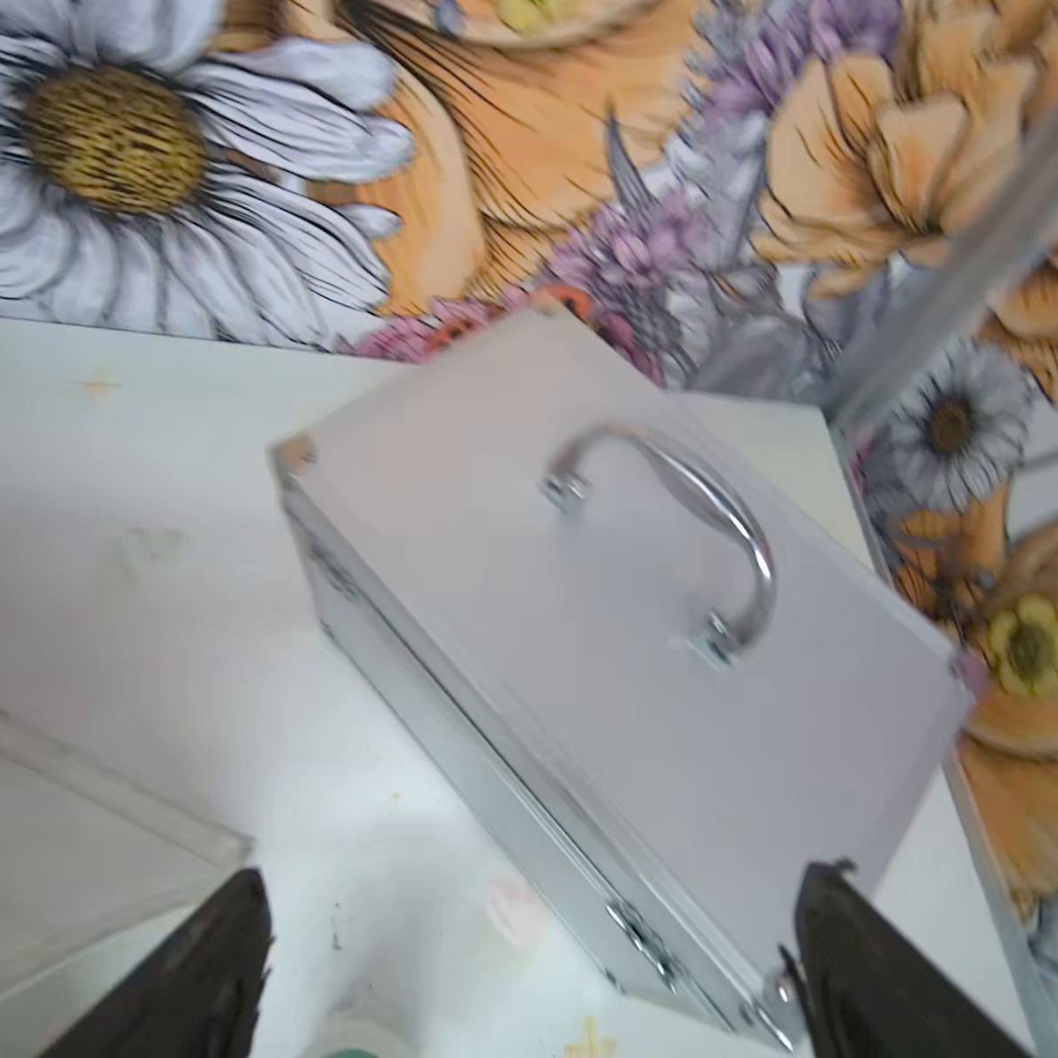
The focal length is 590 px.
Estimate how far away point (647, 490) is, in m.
0.250
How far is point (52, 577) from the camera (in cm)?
35.0
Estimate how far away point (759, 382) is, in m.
0.550
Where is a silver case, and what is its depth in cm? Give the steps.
Position in the image: (570, 642)
Endpoints: (347, 405), (830, 861)
Size in the image = sqrt((830 - 347)^2 + (861 - 405)^2) = 664 px
Real size ≈ 23.8 cm
Depth = focal length * real size / size in the image = 590 * 23.8 / 664 = 21.1 cm
